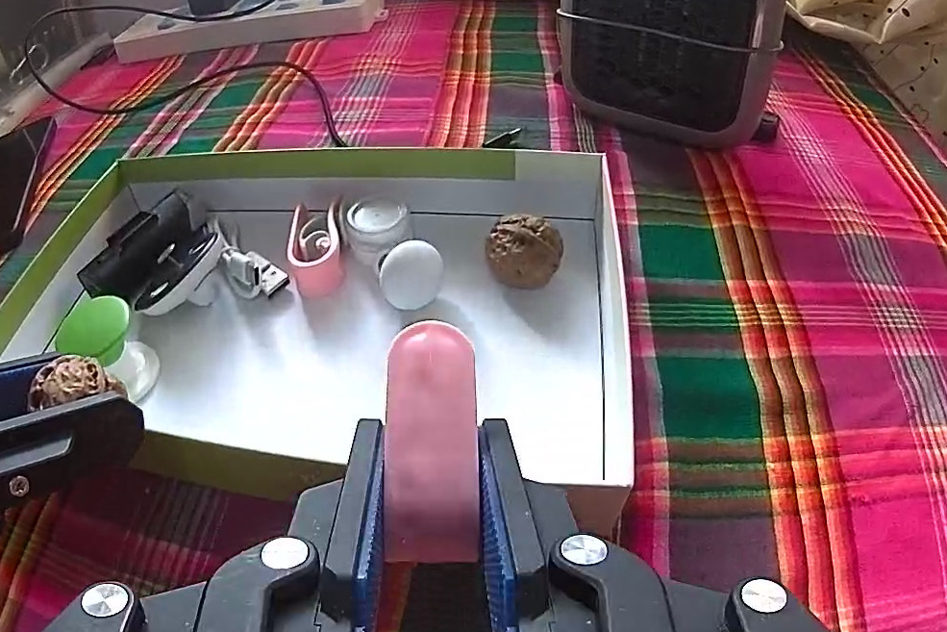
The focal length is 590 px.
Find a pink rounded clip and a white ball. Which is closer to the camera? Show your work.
Pink rounded clip: at (431, 366), depth: about 11.6 cm
White ball: at (415, 266), depth: about 21.6 cm
Depths: 11.6 < 21.6
Closer to the camera: pink rounded clip
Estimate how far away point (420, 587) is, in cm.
15.5
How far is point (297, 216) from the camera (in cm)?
24.9
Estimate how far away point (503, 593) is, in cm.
7.5
